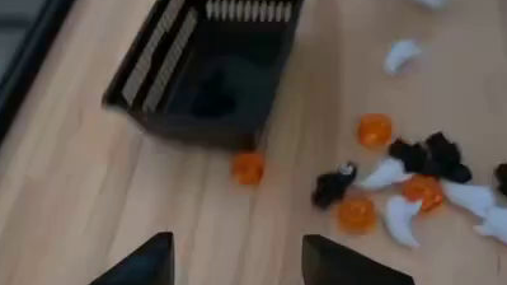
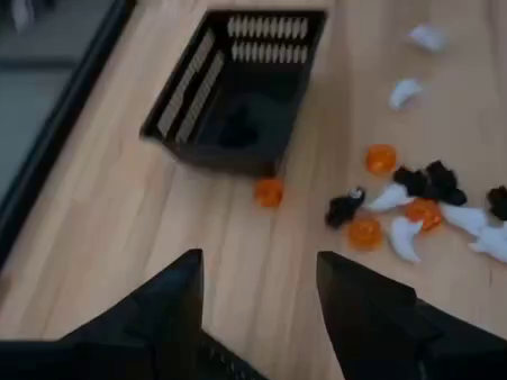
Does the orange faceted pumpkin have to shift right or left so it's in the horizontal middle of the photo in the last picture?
left
